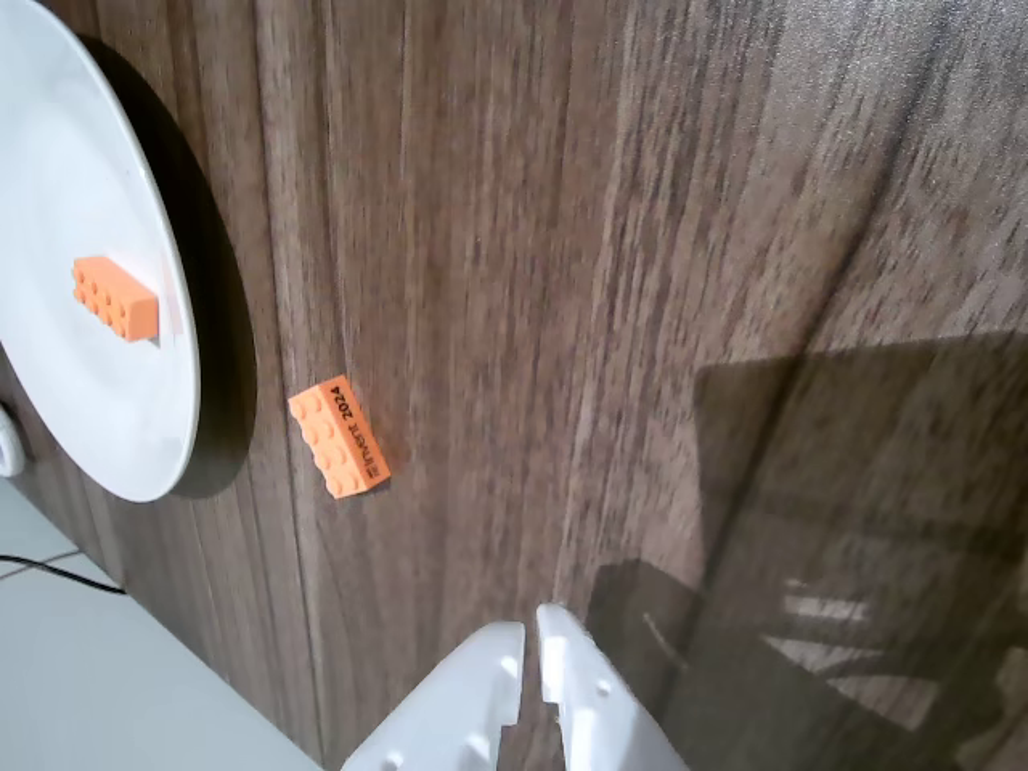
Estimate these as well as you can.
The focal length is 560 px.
**Roughly how long would you say the block is (mm)?**
I'd say 35 millimetres.

**Which is the more distant of the block and the plate?**
The plate is deeper.

**How far is the plate @ (81, 145) from the block @ (341, 436) (mm)?**
The distance is about 156 millimetres.

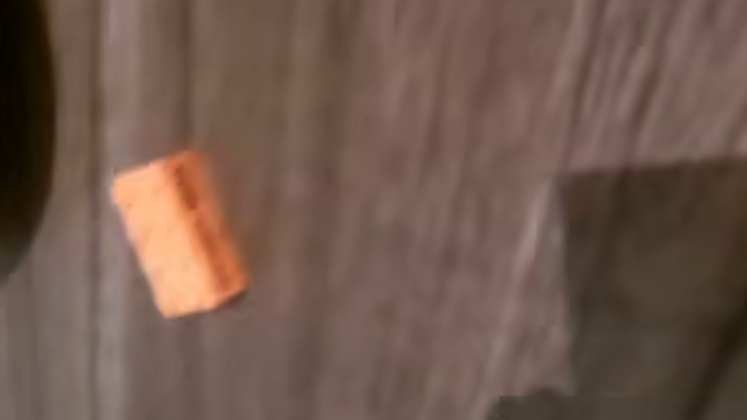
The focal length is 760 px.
**Roughly how long would you say the loose brick is (mm)?**
I'd say 35 millimetres.

